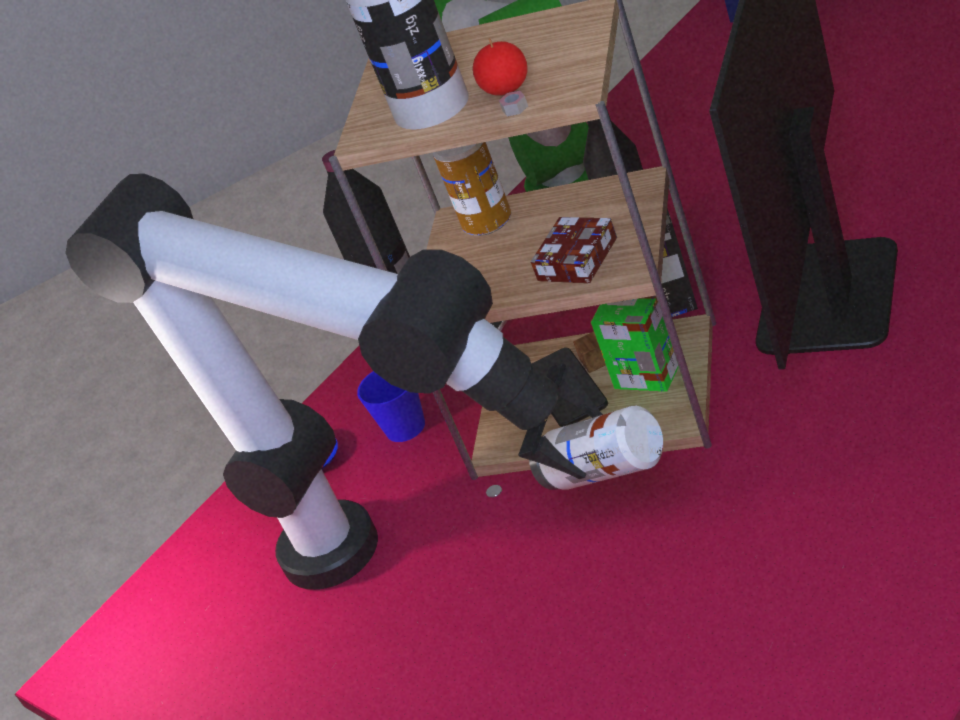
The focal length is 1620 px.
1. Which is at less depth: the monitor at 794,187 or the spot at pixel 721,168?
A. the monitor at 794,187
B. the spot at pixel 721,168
A
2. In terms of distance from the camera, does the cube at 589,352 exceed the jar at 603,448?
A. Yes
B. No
A
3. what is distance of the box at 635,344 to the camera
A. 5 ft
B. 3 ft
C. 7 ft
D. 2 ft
C
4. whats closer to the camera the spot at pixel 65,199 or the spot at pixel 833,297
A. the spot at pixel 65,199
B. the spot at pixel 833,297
B
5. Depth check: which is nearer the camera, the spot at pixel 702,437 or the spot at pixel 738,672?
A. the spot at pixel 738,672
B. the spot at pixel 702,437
A
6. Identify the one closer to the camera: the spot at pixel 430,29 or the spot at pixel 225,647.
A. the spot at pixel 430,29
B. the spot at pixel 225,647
A
